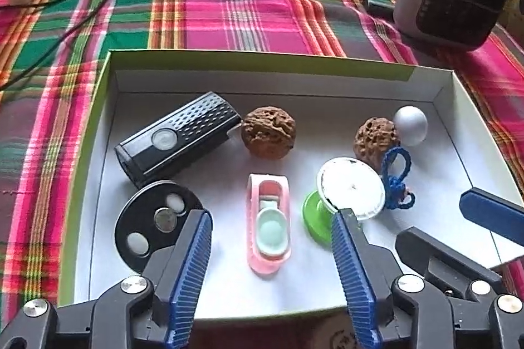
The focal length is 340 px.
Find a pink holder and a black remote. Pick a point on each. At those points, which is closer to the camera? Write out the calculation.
Pink holder: pixel (269, 243), depth ≈ 14.0 cm
Black remote: pixel (176, 140), depth ≈ 16.6 cm
Comparison: 14.0 < 16.6
Closer: pink holder
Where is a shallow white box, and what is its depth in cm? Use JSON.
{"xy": [331, 97], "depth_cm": 23.6}
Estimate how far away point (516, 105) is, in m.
0.29
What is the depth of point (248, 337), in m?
0.13
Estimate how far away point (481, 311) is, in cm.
6.5
